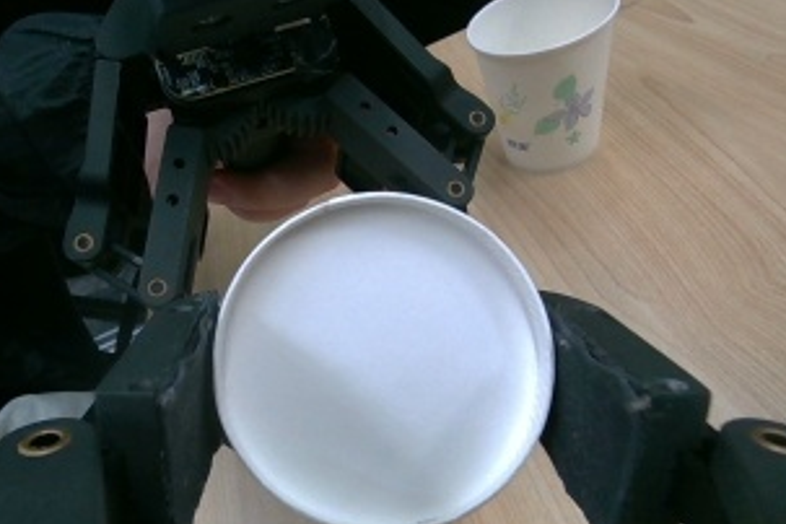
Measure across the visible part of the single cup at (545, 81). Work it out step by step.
Real size ≈ 6.0 cm
Edge pixels: (483, 81), (605, 81)
Size in the image = 605 - 483 = 122 px
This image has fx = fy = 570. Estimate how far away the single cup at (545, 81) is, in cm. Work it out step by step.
Distance = focal length · real size / size in the image = 570 · 6.0 / 122 = 28.0 cm
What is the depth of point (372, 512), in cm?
8.3
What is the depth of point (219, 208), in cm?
42.0
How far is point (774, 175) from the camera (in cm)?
26.6
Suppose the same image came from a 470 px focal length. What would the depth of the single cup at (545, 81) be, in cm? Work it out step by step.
Distance = focal length · real size / size in the image = 470 · 6.0 / 122 = 23.1 cm
